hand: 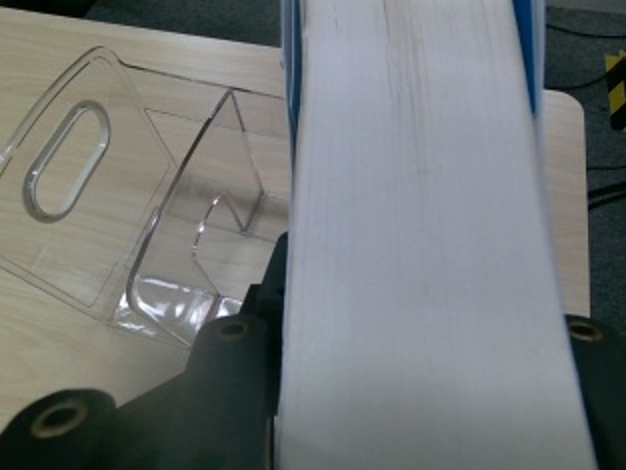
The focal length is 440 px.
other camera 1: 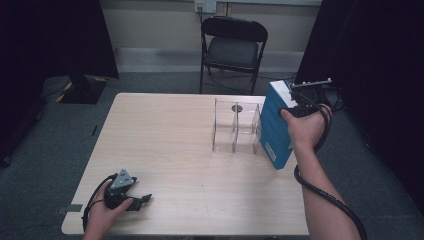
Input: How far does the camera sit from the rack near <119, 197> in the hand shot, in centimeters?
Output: 32.8 centimeters
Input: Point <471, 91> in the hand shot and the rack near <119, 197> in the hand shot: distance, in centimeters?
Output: 29.9 centimeters
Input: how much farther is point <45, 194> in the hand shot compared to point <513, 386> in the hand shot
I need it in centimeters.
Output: 24.3 centimeters
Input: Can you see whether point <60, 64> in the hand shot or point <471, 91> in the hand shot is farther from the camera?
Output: point <60, 64> in the hand shot
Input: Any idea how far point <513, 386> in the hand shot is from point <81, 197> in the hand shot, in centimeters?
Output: 28.8 centimeters
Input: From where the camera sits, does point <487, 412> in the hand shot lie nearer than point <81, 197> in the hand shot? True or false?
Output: true
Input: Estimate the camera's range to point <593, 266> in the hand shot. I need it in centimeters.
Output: 105.4 centimeters
